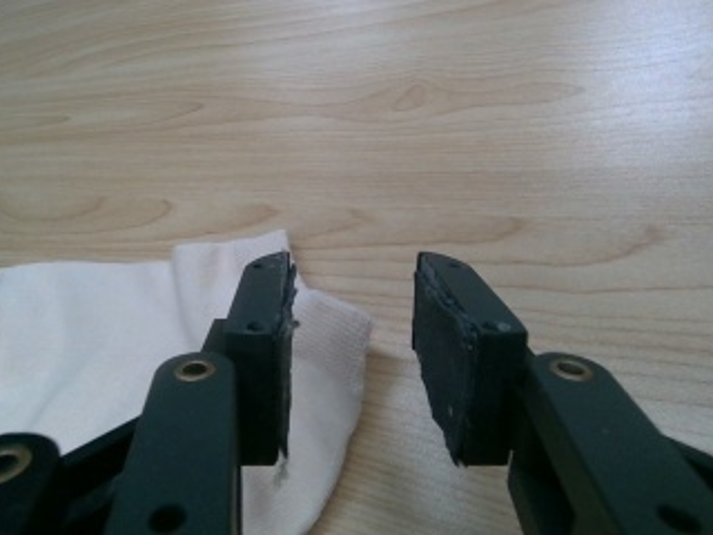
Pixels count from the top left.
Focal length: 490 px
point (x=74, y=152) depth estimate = 24.0 centimetres
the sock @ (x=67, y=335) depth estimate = 16.6 centimetres
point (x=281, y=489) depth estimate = 11.9 centimetres
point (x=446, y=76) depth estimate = 18.9 centimetres
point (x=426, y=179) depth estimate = 16.3 centimetres
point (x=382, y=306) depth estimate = 14.1 centimetres
